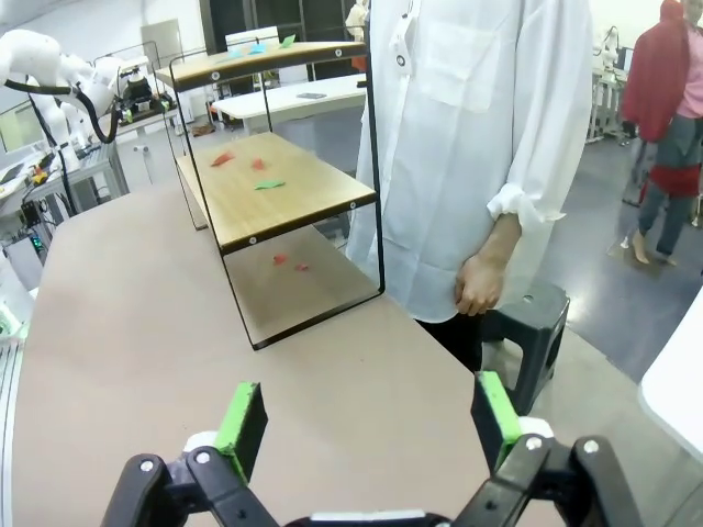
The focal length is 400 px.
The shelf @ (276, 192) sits 510 mm from the camera.
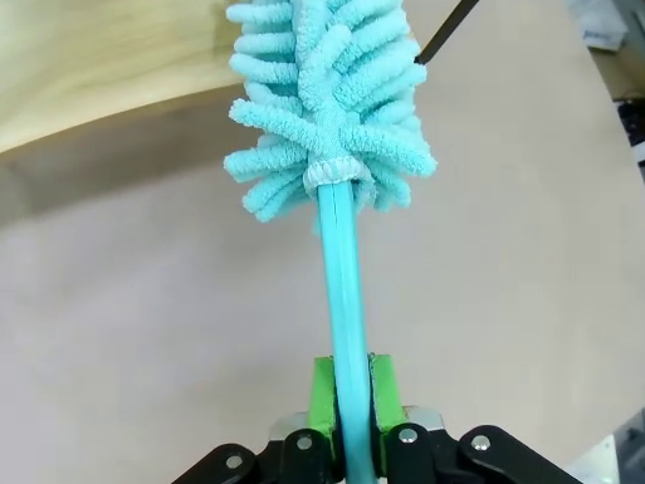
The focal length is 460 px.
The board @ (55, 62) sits 219 mm from the camera.
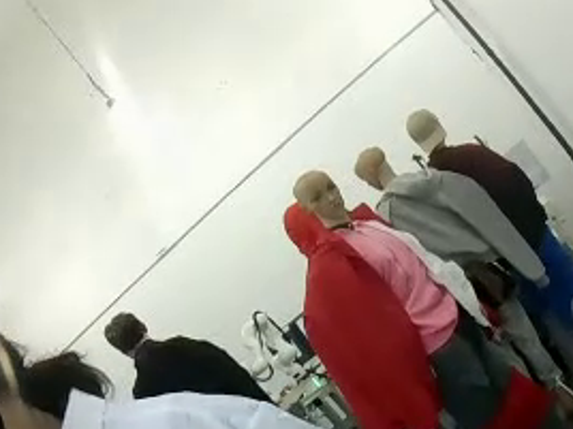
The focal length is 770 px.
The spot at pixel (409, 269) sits 2352 mm from the camera.
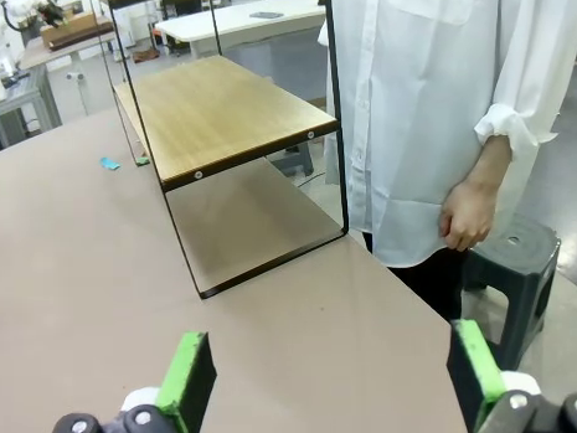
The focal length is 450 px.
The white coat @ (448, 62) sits 527 mm from the camera.
